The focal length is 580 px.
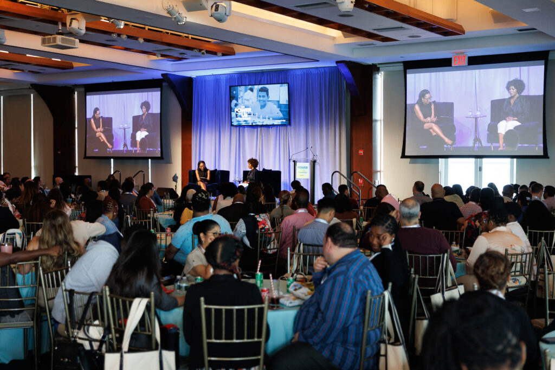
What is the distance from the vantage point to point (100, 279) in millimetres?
3943

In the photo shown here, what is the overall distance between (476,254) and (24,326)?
3.71 m

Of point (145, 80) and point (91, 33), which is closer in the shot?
point (91, 33)

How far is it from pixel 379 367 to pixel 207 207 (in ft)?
9.34

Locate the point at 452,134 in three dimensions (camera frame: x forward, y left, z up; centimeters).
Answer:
(1291, -392, 112)

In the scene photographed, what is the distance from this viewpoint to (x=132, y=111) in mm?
17469

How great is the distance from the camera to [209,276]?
387 cm

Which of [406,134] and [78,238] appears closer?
[78,238]

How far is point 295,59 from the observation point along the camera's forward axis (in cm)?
1355

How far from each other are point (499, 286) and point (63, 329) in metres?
2.84

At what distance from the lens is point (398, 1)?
366 inches

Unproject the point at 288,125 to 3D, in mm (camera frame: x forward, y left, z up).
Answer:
(15250, -294, 1586)

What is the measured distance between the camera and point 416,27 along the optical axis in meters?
10.2

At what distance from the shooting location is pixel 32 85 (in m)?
17.8

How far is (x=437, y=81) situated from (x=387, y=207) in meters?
8.33

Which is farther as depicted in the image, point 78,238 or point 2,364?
point 78,238

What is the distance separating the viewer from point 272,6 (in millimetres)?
8867

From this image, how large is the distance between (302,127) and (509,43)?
5606mm

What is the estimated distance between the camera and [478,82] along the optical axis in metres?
12.6

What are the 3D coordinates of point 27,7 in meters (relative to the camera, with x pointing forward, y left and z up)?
(9.32, 4.05, 2.86)

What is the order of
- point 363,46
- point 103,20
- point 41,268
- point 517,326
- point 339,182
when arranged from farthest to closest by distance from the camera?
point 339,182, point 363,46, point 103,20, point 41,268, point 517,326

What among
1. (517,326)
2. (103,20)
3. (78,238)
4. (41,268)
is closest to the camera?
(517,326)

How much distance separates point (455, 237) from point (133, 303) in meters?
5.38
